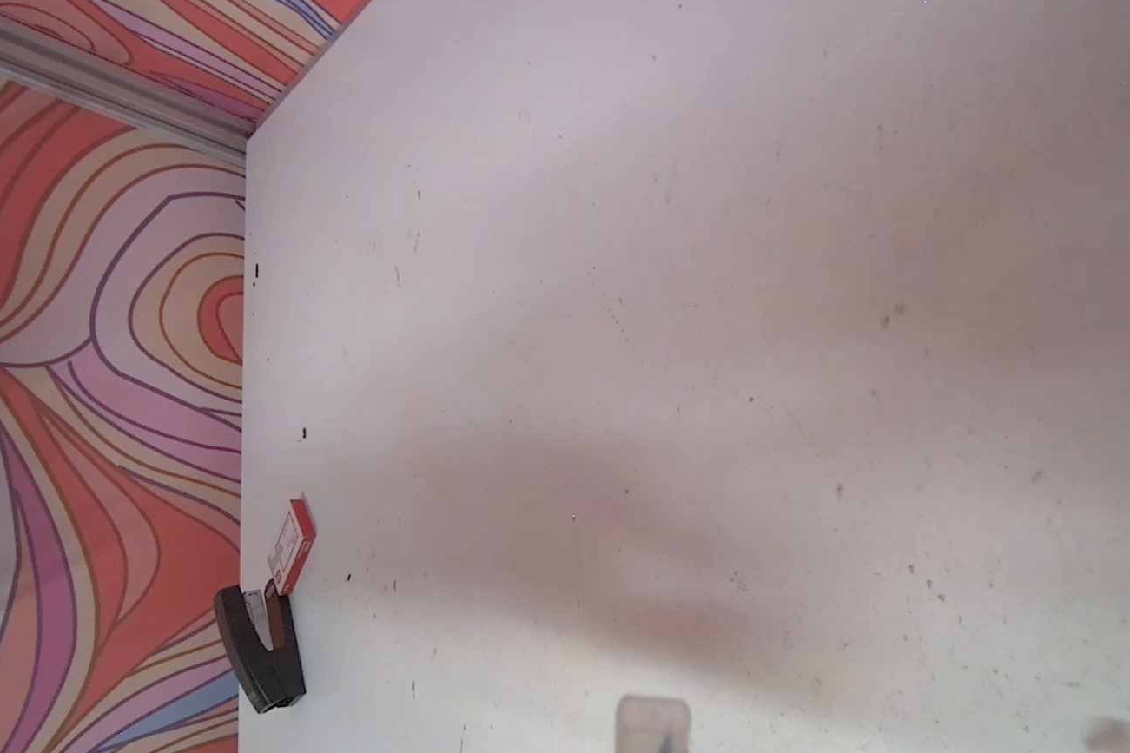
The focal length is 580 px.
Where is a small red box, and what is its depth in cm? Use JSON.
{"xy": [299, 534], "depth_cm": 47.4}
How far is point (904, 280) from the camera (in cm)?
19.7
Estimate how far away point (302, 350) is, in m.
0.502
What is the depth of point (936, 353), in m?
0.190
